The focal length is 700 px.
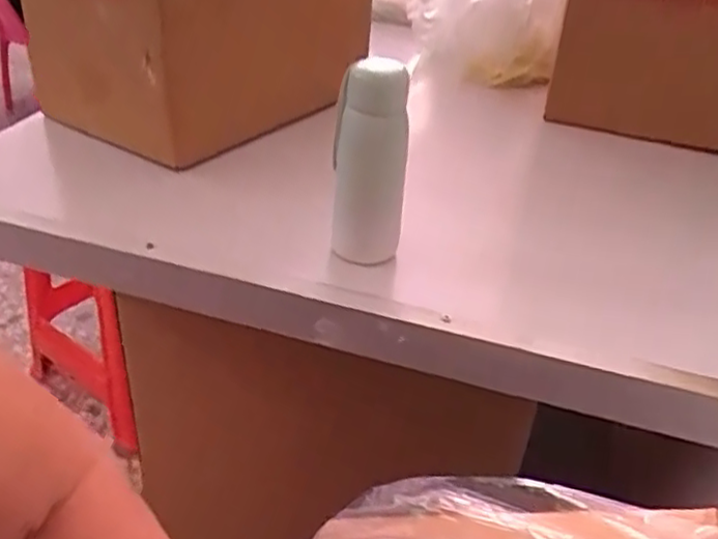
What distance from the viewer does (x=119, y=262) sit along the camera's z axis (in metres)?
0.66

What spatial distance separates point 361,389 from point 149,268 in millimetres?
232

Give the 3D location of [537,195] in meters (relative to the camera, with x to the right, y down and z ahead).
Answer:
(0.256, -0.107, 1.008)

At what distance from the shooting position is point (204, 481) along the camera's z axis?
86.9cm

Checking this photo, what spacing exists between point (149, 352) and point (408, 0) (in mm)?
685

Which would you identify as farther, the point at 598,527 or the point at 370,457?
the point at 370,457

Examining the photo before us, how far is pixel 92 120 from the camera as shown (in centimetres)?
80.9

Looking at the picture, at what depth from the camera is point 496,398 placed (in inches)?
24.19

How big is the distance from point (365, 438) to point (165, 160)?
0.38 metres

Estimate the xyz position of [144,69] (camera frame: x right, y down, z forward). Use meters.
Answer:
(-0.223, -0.208, 0.731)

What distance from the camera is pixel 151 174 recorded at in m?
0.86

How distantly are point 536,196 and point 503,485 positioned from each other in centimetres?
68.5

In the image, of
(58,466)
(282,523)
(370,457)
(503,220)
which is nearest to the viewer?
(58,466)

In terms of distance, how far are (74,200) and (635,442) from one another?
0.71 meters

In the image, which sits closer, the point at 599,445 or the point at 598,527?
the point at 598,527

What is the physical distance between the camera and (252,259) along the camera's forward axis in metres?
0.76

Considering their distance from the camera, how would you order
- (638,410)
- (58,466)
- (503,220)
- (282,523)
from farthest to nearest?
(503,220) → (282,523) → (638,410) → (58,466)

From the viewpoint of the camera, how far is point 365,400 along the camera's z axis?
0.70 metres

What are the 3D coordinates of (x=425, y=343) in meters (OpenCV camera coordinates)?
(0.057, 0.063, 0.599)

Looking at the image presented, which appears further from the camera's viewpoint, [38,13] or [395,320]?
[38,13]

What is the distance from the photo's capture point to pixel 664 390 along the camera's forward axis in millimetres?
554

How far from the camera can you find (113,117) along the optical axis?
0.78 m

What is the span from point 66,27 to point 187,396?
441mm
